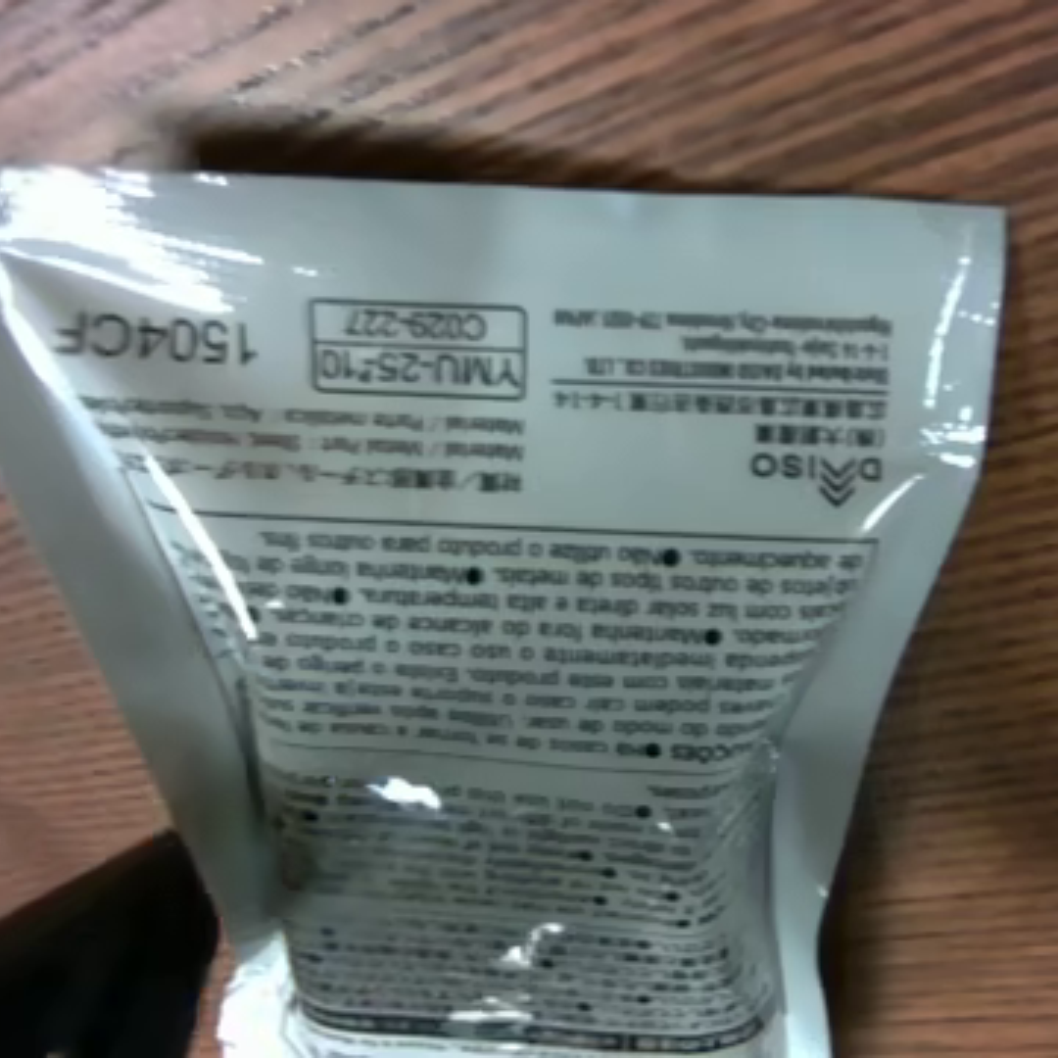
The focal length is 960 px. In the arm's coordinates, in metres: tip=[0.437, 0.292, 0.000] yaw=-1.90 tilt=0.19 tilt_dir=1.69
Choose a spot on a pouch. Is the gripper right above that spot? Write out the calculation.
Pouch: at (524, 589)
Where the gripper would land: (659, 876)
Error right in the picture ~ -0.009 m
Error up in the picture ~ 0.037 m
Picture right, in the arm's axes = (cos(yaw), sin(yaw)) = (cos(-1.90), sin(-1.90)) = (-0.323, -0.946)
Picture up, in the arm's axes = (-sin(yaw), cos(yaw)) = (0.946, -0.323)
Move = error right * picture right + error up * picture up = -0.009 * (-0.323, -0.946) + 0.037 * (0.946, -0.323) = (0.038, -0.003) m
New position = tip + move = (0.437, 0.292) + (0.038, -0.003) = (0.475, 0.289) m
Length of the move = sqrt(0.038**2 + (-0.003)**2) = 0.038 m
Lined up (within 0.02 m)? 0.038 >= 0.02, so no
